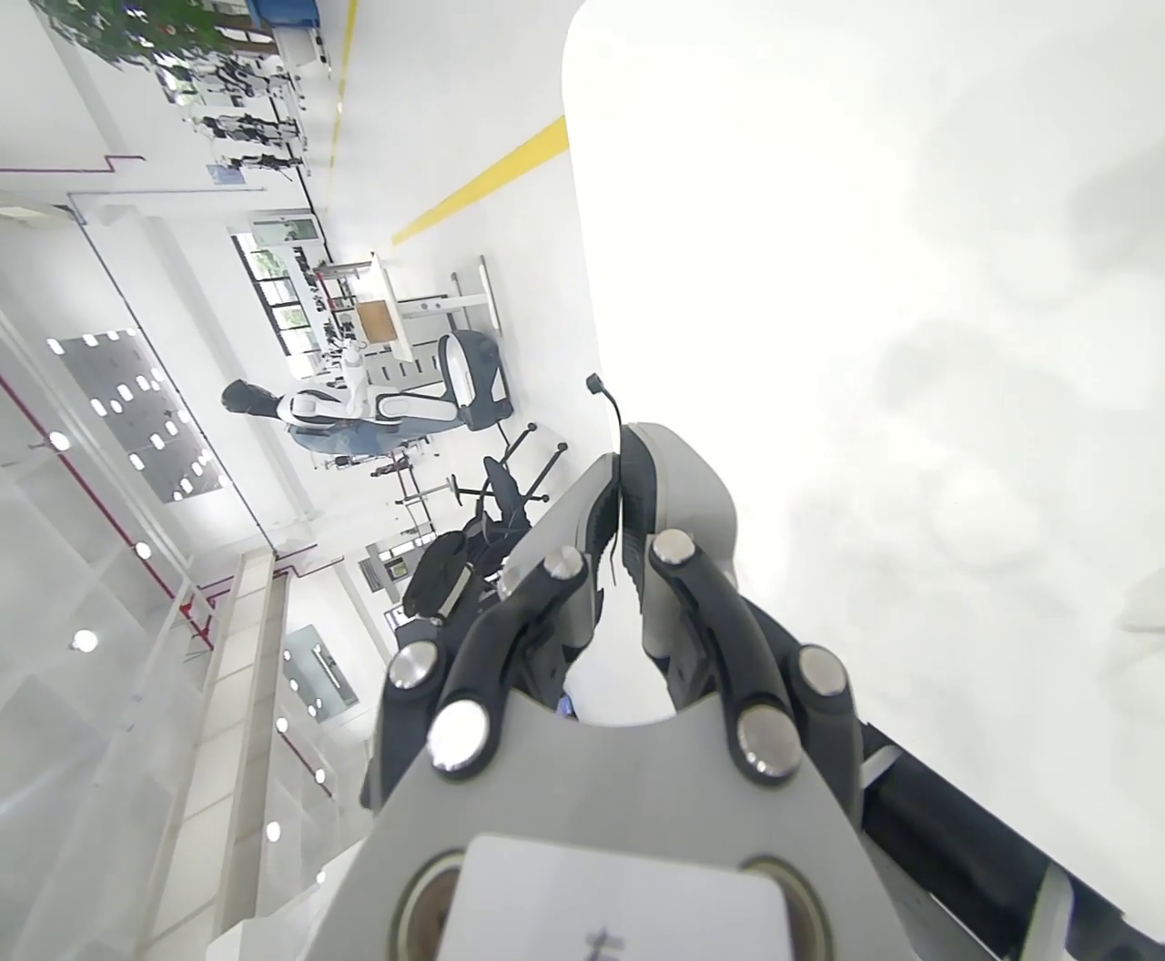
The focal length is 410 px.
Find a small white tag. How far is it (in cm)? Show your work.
Position in the image: (528, 899)
Edge pixels: (454, 898), (783, 898)
Size in pixels = 783 - 454 = 329 px
Actual size: about 3.5 cm
Distance = focal length * actual size / size in pixels = 410 * 3.5 / 329 = 4.4 cm
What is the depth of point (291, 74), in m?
4.23
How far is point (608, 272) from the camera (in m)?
0.44
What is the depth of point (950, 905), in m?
0.57
